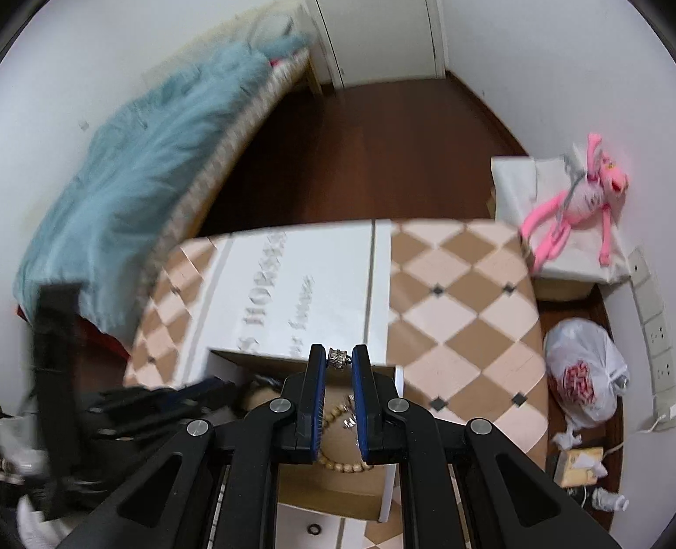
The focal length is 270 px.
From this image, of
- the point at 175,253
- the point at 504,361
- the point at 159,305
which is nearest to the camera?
the point at 504,361

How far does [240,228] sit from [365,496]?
1.113 m

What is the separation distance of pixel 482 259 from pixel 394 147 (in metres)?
1.078

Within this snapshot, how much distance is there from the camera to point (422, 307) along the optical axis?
272mm

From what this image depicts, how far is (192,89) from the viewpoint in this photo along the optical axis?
1136 millimetres

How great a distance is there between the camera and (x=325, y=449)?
8.47 inches

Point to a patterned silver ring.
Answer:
[339, 358]

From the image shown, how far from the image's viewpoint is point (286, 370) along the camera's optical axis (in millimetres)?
232

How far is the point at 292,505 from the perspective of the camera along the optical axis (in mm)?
138

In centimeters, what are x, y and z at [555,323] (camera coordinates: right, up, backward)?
(61.9, -13.4, -57.2)

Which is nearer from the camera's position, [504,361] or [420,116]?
[504,361]

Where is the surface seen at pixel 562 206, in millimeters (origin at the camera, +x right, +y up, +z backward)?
(573, 182, -498)

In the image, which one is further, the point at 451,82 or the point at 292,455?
the point at 451,82

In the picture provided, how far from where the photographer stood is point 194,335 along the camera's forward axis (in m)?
0.323

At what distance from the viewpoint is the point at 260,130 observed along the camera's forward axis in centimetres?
167.7

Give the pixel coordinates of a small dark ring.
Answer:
[313,529]

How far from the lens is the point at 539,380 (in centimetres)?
19.4

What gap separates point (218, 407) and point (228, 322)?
0.172 meters

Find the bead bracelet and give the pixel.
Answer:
(340, 467)

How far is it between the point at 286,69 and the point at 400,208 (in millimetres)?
986
